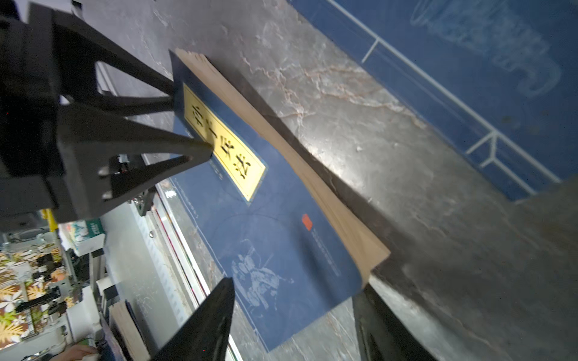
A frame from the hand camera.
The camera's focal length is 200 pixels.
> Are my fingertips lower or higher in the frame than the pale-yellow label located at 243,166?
lower
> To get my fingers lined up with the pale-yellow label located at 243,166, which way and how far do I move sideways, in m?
left: 0.031 metres
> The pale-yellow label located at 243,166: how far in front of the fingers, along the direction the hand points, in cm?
5.5 centimetres
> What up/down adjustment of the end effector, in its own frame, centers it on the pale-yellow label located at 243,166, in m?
up: 0.035 metres
